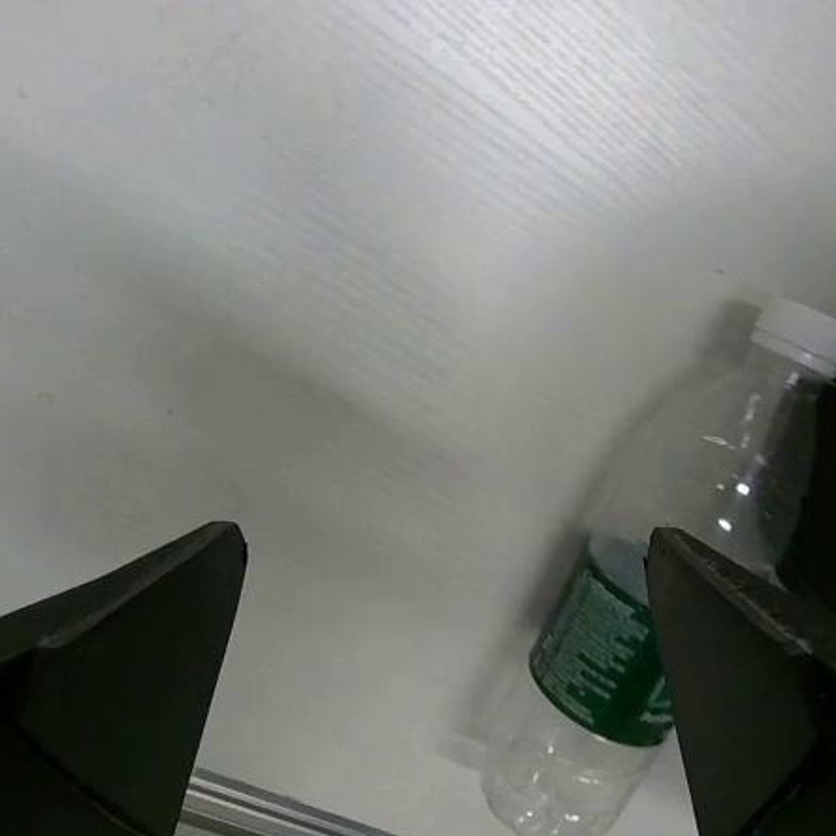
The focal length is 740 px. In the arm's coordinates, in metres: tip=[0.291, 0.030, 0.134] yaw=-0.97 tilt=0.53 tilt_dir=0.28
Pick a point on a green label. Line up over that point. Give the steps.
Green label: at (597, 663)
Where the gripper would land: (390, 373)
Gap right in the image: about 0.066 m
Gap up in the image: about -0.098 m
Image right, in the arm's axes = (cos(yaw), sin(yaw)) = (cos(-0.97), sin(-0.97)) = (0.565, -0.825)
Image up, in the arm's axes = (-sin(yaw), cos(yaw)) = (0.825, 0.565)
Move = gap right * image right + gap up * image up = 0.066 * (0.565, -0.825) + (-0.098) * (0.825, 0.565) = (-0.044, -0.110) m
Goal = tip + move = (0.291, 0.030) + (-0.044, -0.110) = (0.247, -0.080) m
Length of the move = sqrt((-0.044)^2 + (-0.110)^2) = 0.118 m
Lined up to begin with (within 0.02 m)? 0.118 >= 0.02, so no
